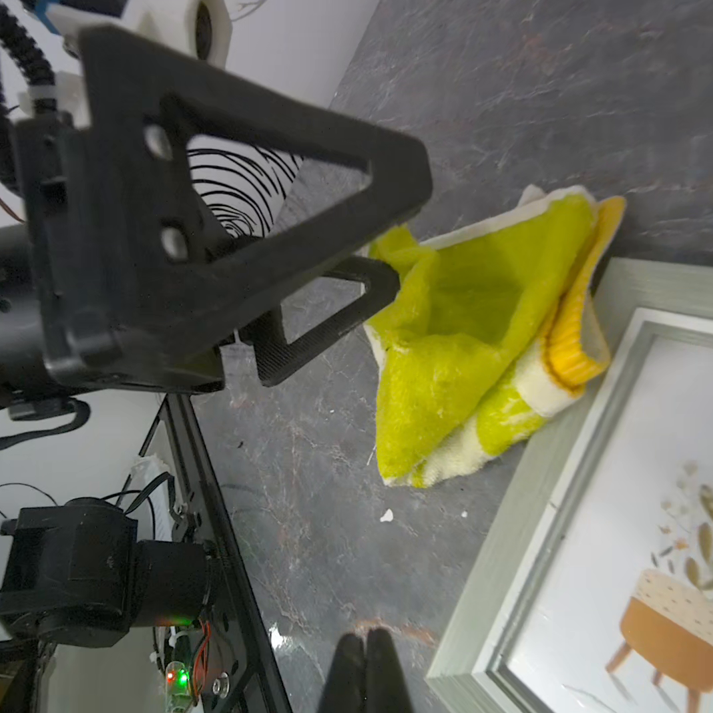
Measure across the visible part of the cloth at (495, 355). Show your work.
Physical span ≈ 11.0 cm
Edge pixels: (495, 217), (495, 456)
Span in pixels = 456 - 217 = 239 px
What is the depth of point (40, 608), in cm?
28.0
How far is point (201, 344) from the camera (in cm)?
10.0
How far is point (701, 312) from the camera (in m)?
0.17
